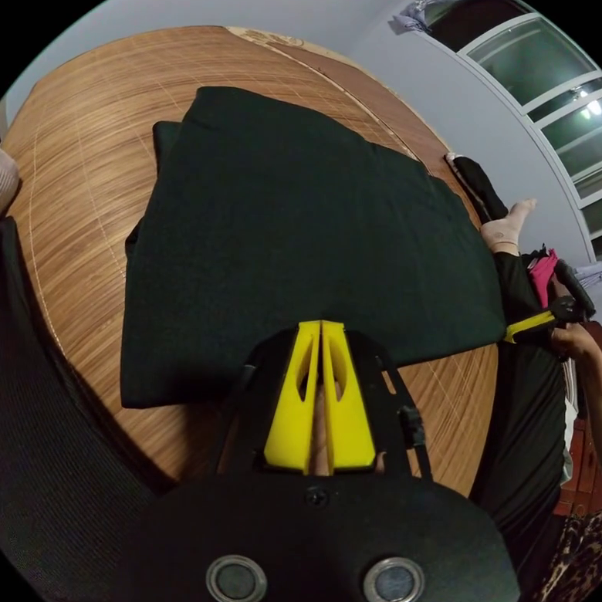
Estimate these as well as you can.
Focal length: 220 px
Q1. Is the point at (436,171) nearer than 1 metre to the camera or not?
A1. yes

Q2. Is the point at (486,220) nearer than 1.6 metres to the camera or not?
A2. yes

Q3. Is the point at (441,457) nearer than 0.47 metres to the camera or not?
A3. yes

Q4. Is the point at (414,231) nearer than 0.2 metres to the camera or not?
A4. no

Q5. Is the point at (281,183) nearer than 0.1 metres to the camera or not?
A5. no

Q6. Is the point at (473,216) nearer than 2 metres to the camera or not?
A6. yes

